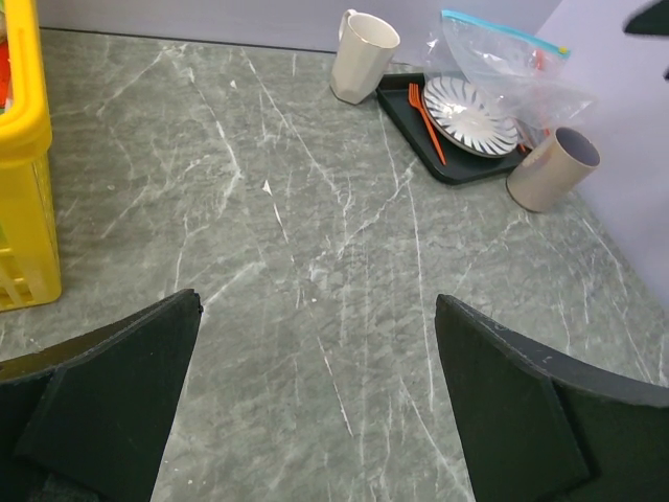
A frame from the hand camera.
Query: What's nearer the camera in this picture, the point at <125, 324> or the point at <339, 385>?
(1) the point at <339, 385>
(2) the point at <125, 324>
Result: (2) the point at <125, 324>
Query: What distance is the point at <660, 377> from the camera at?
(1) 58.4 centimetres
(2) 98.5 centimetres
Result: (1) 58.4 centimetres
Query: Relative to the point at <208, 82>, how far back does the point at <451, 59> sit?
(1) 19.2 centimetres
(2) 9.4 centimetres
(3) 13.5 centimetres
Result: (1) 19.2 centimetres
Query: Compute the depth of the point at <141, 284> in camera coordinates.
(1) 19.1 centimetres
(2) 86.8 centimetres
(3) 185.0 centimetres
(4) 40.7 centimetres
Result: (4) 40.7 centimetres
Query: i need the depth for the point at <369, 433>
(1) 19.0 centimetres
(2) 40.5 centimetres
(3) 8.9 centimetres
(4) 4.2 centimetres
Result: (2) 40.5 centimetres
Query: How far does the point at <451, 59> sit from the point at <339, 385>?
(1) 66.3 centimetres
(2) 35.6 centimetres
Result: (1) 66.3 centimetres
